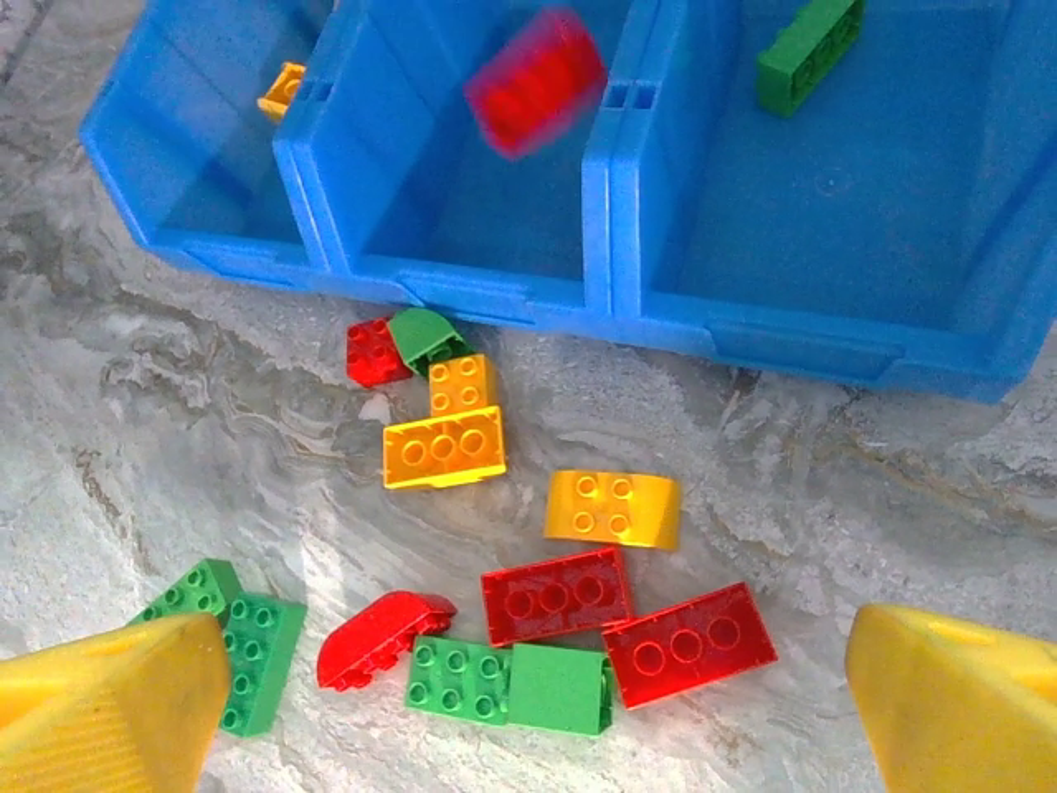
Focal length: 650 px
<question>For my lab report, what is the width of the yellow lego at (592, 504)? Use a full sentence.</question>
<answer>The real-world width of the yellow lego at (592, 504) is close to 3.1 cm.</answer>
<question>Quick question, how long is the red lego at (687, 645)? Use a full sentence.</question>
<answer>Measured along its longest side, the red lego at (687, 645) is about 6.2 cm.</answer>
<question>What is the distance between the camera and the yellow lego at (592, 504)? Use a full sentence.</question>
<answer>The yellow lego at (592, 504) has a depth from the camera of 29.3 cm.</answer>
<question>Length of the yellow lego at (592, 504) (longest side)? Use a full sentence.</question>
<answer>Along its longest axis, the yellow lego at (592, 504) measures 5.9 cm.</answer>
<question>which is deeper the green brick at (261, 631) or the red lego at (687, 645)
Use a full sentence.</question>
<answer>As for the green brick at (261, 631) and the red lego at (687, 645), the farther away is the green brick.</answer>
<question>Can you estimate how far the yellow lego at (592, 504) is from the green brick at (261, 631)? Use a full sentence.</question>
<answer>The straight-line distance between the green brick at (261, 631) and the yellow lego at (592, 504) is 18.0 cm.</answer>
